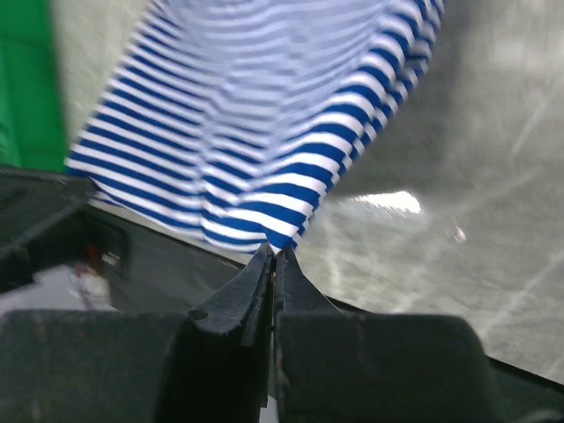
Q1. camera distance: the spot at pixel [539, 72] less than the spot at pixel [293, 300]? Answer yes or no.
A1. No.

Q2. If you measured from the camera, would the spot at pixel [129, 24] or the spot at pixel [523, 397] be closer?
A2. The spot at pixel [523, 397].

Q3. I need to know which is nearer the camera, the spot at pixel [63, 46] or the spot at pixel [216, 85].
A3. The spot at pixel [216, 85].

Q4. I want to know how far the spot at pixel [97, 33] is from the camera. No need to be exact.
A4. 36 cm.

